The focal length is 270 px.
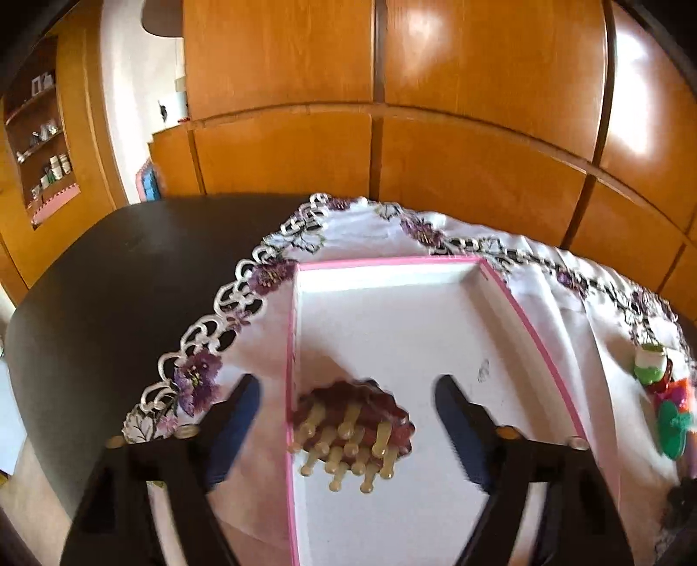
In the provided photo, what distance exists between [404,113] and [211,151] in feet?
1.24

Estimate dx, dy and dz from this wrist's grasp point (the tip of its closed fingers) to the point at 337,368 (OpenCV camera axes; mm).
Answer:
(-6, 12, 62)

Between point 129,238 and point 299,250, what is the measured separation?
1.248ft

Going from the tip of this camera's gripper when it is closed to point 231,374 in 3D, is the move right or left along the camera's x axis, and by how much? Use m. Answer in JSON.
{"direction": "left", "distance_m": 0.090}

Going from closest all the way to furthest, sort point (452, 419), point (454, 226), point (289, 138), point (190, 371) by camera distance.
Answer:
point (452, 419) → point (190, 371) → point (454, 226) → point (289, 138)

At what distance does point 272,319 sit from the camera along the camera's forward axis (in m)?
0.23

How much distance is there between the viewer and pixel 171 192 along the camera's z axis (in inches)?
21.71

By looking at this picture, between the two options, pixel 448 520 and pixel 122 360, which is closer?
pixel 448 520

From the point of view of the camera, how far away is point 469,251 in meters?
0.31

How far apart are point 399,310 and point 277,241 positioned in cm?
17.7

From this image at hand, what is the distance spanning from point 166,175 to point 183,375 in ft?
2.02

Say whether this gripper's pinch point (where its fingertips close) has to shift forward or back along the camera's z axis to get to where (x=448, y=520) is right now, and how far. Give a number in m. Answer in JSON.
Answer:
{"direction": "back", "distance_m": 0.018}

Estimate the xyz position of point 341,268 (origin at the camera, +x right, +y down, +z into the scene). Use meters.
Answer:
(-0.005, -0.032, 0.241)

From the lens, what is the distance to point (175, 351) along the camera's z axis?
0.674 feet

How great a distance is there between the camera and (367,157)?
0.39m

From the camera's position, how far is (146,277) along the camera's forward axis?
28.7 cm

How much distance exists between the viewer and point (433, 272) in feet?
0.82

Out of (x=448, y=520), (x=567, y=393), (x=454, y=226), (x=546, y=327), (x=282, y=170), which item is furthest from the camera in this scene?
(x=282, y=170)

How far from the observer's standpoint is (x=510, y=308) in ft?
0.67

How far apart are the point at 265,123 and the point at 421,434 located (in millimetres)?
501

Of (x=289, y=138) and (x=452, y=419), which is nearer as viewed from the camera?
(x=452, y=419)

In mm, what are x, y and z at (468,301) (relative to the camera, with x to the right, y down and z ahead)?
(118, -3, 240)

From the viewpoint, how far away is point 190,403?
0.17 meters

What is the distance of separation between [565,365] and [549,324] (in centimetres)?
5.3

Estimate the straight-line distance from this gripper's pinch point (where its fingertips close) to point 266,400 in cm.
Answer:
8.0

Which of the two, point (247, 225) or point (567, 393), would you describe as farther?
point (247, 225)

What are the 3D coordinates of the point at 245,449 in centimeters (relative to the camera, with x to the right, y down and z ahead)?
(-6.7, 9.6, 14.9)
